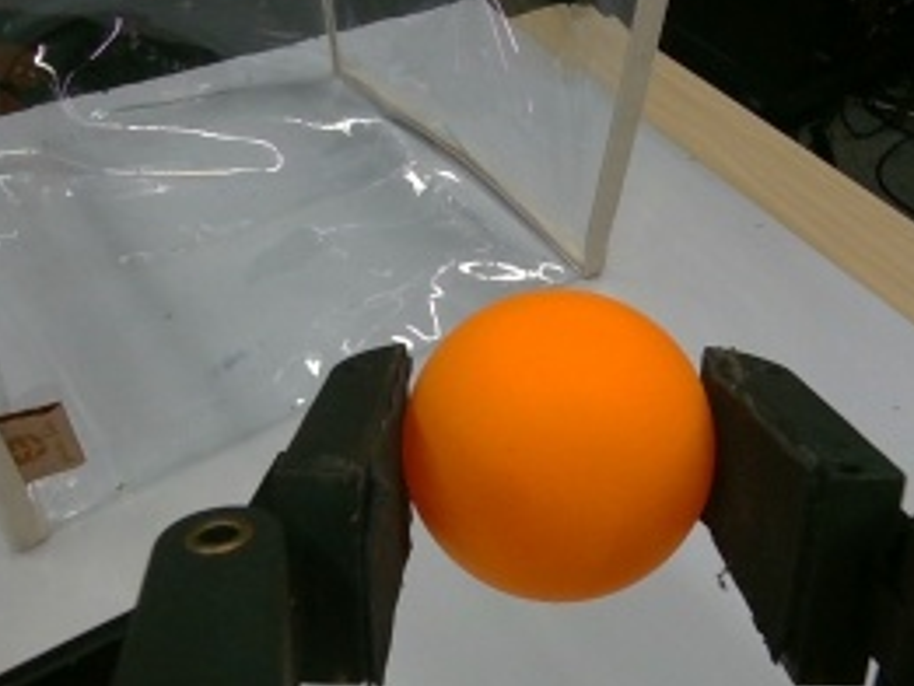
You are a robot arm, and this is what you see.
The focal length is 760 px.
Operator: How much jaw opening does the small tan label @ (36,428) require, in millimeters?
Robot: 17 millimeters
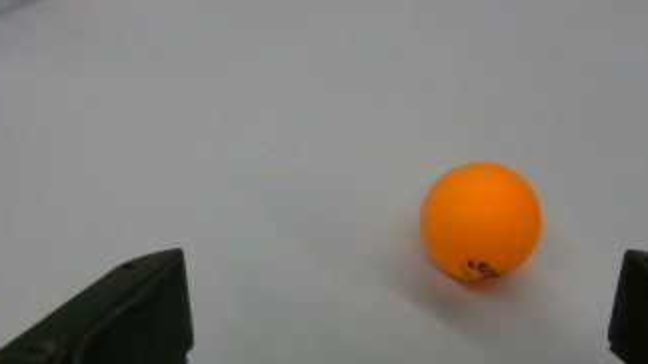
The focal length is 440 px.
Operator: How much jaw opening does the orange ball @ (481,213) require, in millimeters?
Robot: 38 millimeters
